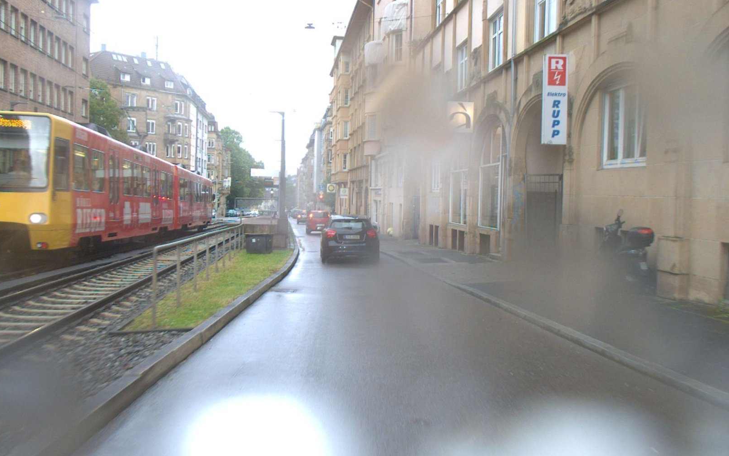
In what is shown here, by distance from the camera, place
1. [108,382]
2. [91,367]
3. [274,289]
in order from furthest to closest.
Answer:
1. [274,289]
2. [91,367]
3. [108,382]

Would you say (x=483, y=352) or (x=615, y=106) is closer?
(x=483, y=352)

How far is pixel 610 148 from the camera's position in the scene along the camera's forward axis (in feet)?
49.8

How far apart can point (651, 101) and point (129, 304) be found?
31.7 ft

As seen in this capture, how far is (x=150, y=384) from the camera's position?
20.3 feet

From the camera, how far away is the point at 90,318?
400 inches

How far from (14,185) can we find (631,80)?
1346 centimetres

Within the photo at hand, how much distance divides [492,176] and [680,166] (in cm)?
1351

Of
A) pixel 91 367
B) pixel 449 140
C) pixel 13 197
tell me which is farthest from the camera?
pixel 449 140

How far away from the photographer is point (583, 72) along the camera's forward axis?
1613 centimetres

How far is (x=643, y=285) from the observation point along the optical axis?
499 inches

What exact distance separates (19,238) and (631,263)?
13.4 m

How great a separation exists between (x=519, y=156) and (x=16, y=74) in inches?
1422

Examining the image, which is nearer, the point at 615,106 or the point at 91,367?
the point at 91,367

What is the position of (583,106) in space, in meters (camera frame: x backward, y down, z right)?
(-15.78, -2.47, 4.71)

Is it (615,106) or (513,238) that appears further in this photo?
(513,238)

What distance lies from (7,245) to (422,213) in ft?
67.1

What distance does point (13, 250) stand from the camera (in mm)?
17335

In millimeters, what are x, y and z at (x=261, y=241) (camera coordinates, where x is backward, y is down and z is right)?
(-24415, 428, -3451)

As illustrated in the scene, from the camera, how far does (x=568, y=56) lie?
54.9 feet

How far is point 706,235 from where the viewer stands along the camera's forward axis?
11.4 m

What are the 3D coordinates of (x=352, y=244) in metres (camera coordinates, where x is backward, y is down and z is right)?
(-21.57, 0.45, -0.37)

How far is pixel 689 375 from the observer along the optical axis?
700 centimetres
